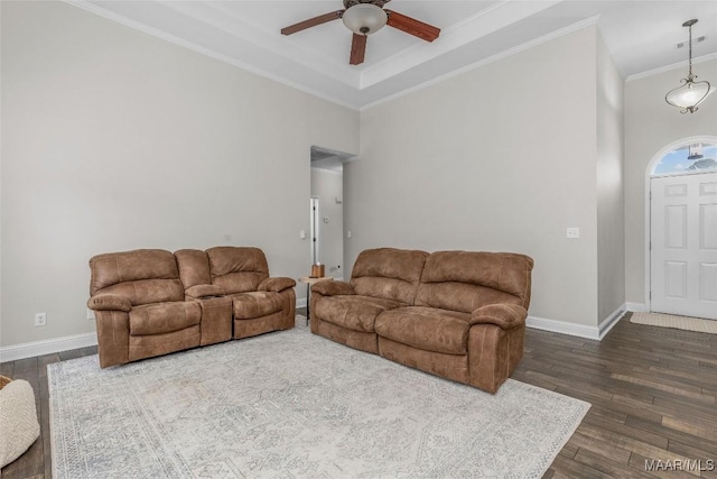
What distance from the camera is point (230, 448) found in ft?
6.08

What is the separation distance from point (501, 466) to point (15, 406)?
102 inches

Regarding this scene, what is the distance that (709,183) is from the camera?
14.3 feet

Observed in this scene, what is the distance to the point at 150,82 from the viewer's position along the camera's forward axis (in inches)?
157

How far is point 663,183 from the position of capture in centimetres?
467

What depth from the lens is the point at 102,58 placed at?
11.9 feet

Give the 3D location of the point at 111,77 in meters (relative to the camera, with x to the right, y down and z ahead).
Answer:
(-2.66, -1.74, 3.70)

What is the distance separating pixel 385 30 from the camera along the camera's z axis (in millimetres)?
4305

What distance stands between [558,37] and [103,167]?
526 cm

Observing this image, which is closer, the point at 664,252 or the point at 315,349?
the point at 315,349

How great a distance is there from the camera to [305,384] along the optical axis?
2.64m

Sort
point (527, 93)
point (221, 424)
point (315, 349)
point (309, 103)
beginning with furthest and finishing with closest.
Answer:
point (309, 103) → point (527, 93) → point (315, 349) → point (221, 424)

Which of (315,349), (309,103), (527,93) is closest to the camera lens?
(315,349)

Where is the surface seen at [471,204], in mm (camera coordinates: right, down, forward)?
(1567, -483, 4785)

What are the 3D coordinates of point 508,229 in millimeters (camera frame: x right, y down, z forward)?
(1921, -129, 4414)

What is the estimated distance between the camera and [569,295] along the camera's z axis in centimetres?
394

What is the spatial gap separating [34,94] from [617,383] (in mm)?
5676

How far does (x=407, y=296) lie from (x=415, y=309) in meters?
0.41

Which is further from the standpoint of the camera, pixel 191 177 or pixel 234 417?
pixel 191 177

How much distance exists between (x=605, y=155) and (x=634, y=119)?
1529 mm

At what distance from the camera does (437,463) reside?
1.73 meters

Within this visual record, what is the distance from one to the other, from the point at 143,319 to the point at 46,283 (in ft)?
3.93

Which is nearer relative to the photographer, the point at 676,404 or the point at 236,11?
the point at 676,404
